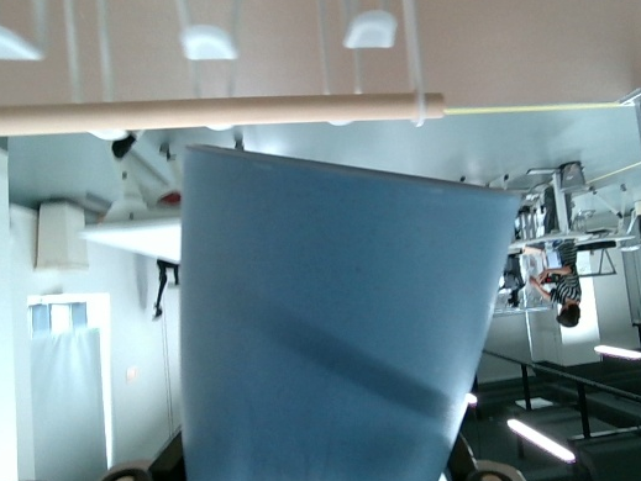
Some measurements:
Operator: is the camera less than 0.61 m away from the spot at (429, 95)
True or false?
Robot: True.
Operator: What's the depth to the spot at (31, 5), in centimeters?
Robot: 41.5 cm.
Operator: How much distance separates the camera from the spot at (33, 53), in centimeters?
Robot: 20.7 cm.
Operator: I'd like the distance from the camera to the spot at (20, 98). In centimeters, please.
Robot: 58.6 cm.
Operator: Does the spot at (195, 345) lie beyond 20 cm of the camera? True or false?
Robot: False.
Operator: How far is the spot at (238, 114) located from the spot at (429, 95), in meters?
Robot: 0.099 m.
